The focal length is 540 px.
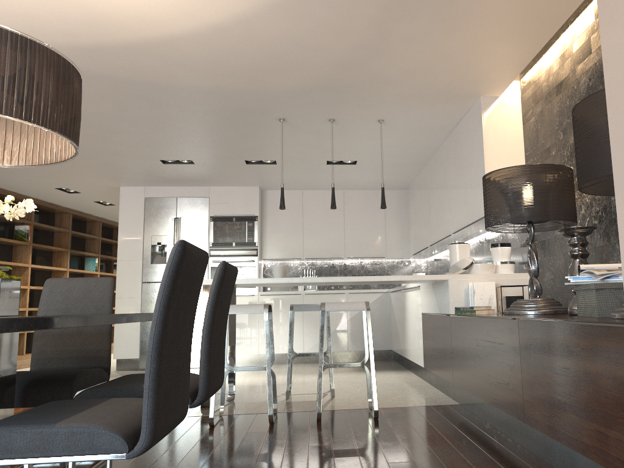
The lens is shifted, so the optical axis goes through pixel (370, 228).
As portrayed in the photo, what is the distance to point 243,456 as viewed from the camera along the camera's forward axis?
9.28 feet

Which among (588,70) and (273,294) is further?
(273,294)

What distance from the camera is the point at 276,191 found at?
7938 mm

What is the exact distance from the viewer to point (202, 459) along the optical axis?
2.79 meters

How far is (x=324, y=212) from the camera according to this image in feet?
26.1

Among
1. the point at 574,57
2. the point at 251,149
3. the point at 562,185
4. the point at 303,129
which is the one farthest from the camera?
the point at 251,149

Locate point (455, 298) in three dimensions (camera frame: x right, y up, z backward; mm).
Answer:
(671, -558, -4259)

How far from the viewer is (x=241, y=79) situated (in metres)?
4.09

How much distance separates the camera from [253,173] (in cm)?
695

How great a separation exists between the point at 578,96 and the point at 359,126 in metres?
2.22

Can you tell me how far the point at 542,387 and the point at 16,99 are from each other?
2.43 meters

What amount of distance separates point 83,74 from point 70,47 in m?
0.43

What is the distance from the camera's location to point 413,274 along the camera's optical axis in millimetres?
7718

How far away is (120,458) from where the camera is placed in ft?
4.48

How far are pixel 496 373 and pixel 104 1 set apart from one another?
3.09 metres

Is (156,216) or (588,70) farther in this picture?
(156,216)

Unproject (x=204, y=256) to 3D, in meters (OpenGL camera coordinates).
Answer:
(-0.54, -0.09, -1.74)

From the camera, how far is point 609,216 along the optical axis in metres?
3.22

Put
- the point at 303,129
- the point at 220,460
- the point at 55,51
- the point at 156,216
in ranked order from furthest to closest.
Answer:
the point at 156,216 → the point at 303,129 → the point at 220,460 → the point at 55,51

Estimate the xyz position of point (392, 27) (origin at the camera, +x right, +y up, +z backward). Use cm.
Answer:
(14, 127, -337)

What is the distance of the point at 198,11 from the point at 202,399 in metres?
2.24

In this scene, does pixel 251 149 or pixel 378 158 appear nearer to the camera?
pixel 251 149

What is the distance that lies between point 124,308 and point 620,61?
284 inches
